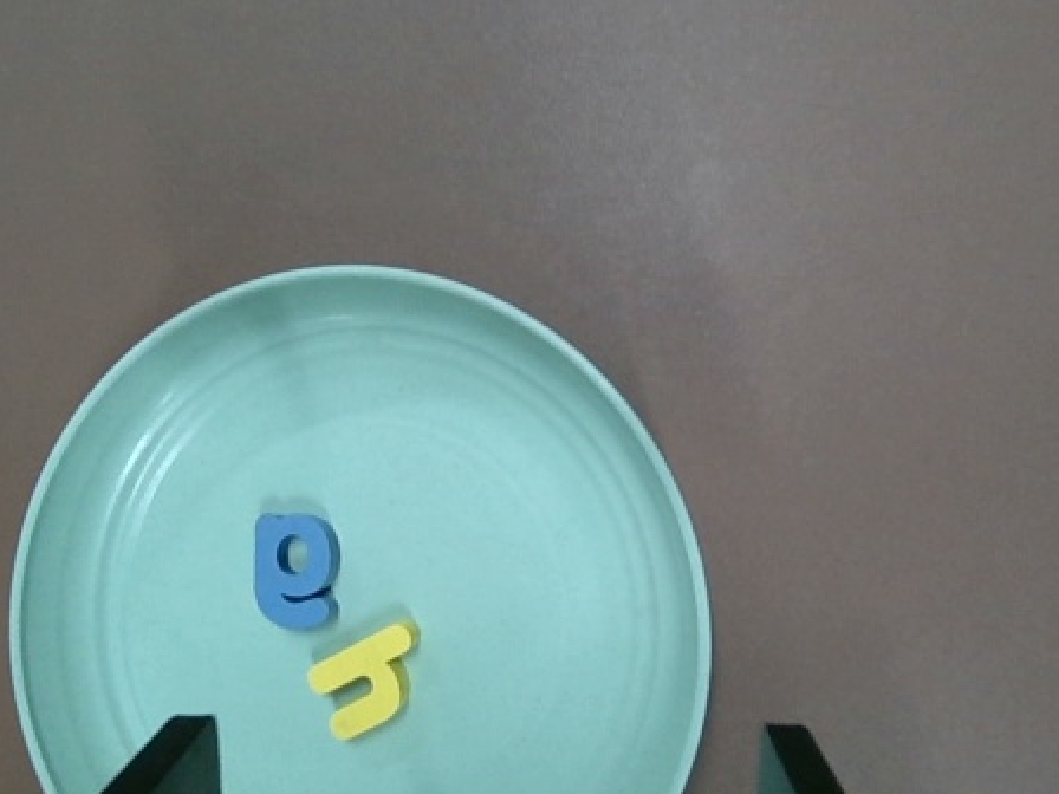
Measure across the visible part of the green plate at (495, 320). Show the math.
Real size ≈ 19.9 cm
Edges: (10, 622), (710, 622)
Size in the image = 710 − 10 = 700 px
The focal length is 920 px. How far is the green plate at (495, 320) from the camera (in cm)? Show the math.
Distance from the camera = focal length × real size / size in the image = 920 × 19.9 / 700 = 26.2 cm
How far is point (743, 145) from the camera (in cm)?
26.3
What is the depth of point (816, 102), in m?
0.260
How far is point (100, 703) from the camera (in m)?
0.273
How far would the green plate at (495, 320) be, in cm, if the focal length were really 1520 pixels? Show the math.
Distance from the camera = focal length × real size / size in the image = 1520 × 19.9 / 700 = 43.2 cm
